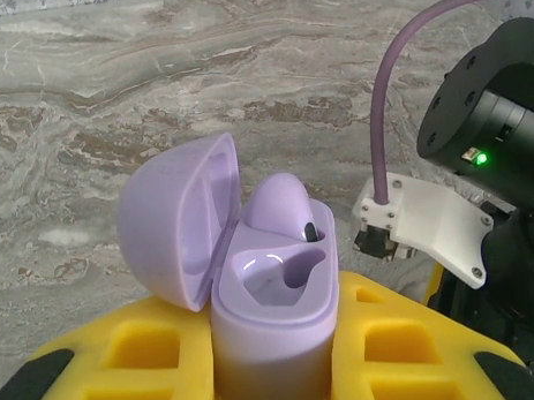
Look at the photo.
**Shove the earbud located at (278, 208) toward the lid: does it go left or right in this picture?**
left

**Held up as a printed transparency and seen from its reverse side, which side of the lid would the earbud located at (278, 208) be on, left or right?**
left

